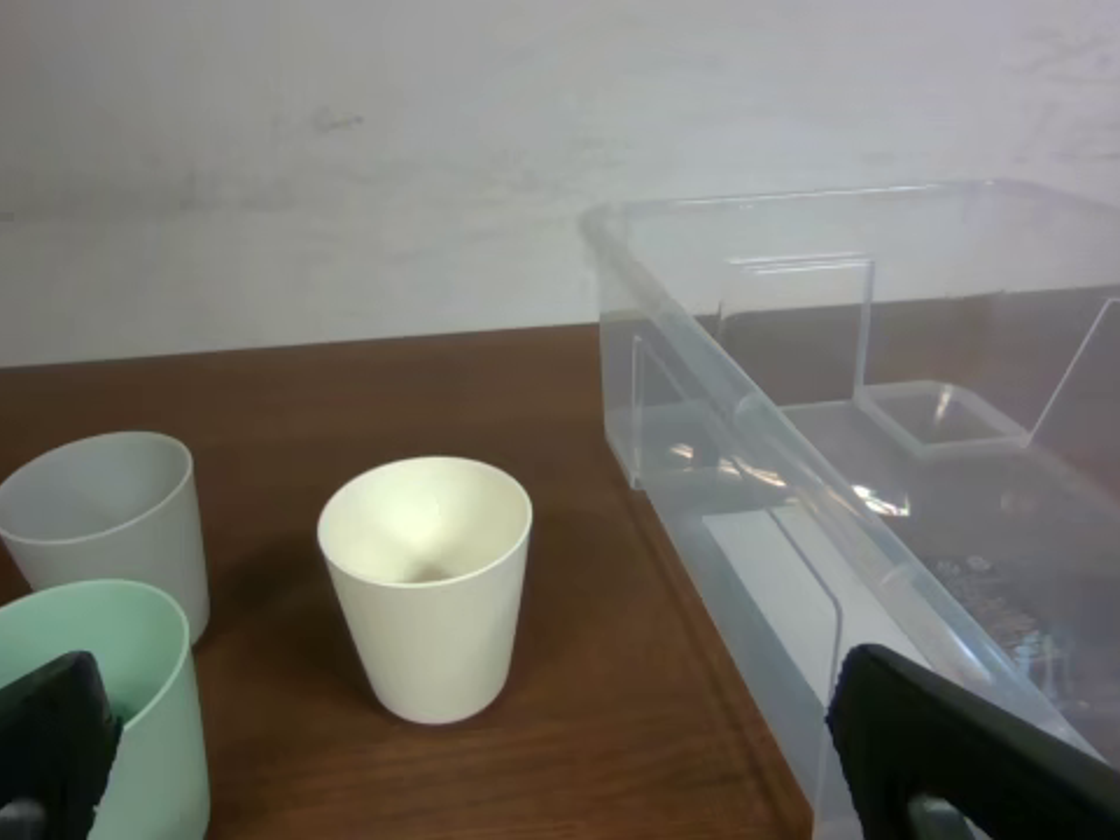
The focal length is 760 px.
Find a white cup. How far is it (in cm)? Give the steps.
Location: (423, 523)
Edge pixels: (424, 458), (424, 722)
Size in the image = 722 - 458 = 264 px
Real size ≈ 10.2 cm
Distance from the camera = focal length · real size / size in the image = 760 · 10.2 / 264 = 29.4 cm
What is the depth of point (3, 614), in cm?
23.8
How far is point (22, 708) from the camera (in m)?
0.078
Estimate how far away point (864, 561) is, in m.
0.172
